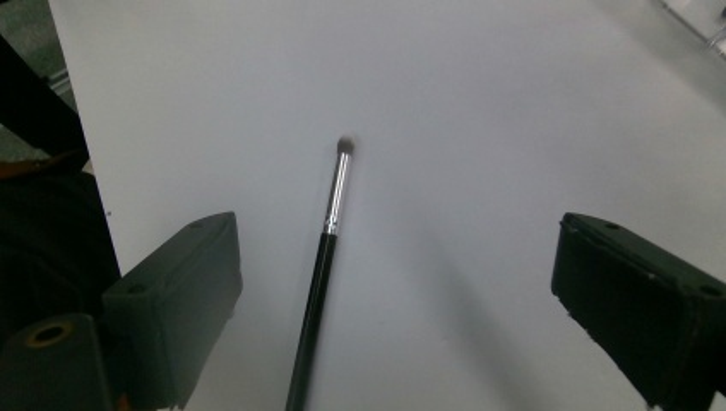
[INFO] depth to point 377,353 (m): 0.156
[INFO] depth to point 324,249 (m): 0.169
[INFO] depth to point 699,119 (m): 0.169
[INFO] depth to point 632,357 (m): 0.072
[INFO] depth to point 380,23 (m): 0.213
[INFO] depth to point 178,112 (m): 0.213
